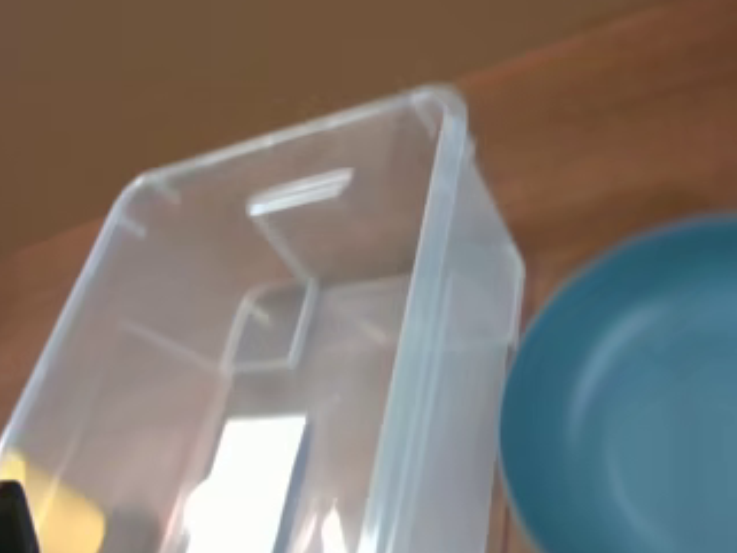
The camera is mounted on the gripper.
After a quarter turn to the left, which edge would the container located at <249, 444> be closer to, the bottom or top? bottom
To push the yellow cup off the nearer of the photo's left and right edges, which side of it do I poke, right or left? right
